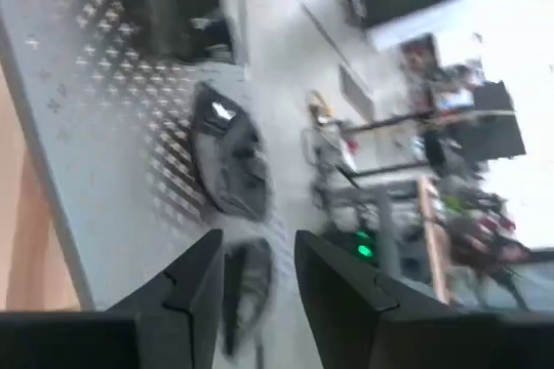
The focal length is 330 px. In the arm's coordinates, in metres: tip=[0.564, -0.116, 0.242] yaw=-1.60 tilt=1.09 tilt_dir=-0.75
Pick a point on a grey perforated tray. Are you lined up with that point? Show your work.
Grey perforated tray: pixel (94, 154)
Going straight down, the gripper lands at: (95, 270)
Offset right in the picture ≈ -0.013 m
Offset up in the picture ≈ 0.060 m
Picture right, in the arm's axes = (cos(yaw), sin(yaw)) = (cos(-1.60), sin(-1.60)) = (-0.029, -1.000)
Picture up, in the arm's axes = (-sin(yaw), cos(yaw)) = (1.000, -0.029)
Move = offset right · picture right + offset up · picture up = -0.013 · (-0.029, -1.000) + 0.060 · (1.000, -0.029) = (0.060, 0.011) m
New position = tip + move = (0.564, -0.116) + (0.060, 0.011) = (0.624, -0.105) m
Length of the move = √(0.060² + 0.011²) = 0.061 m
Lined up (within 0.02 m)? 0.061 ≥ 0.02, so no
